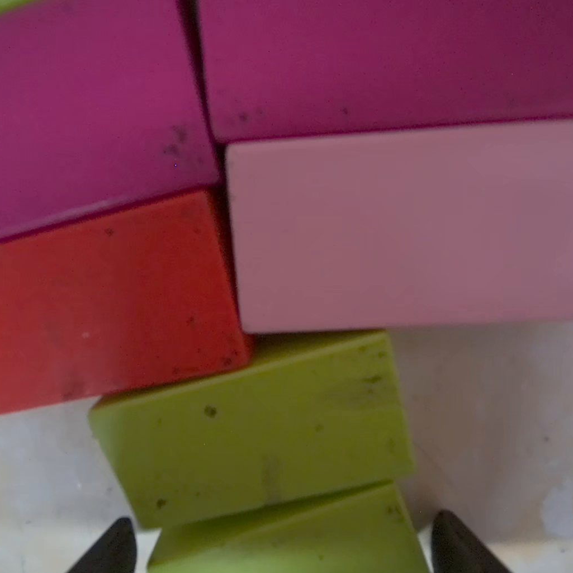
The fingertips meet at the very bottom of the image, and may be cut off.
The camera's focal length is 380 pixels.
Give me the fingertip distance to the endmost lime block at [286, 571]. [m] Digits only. 0.012
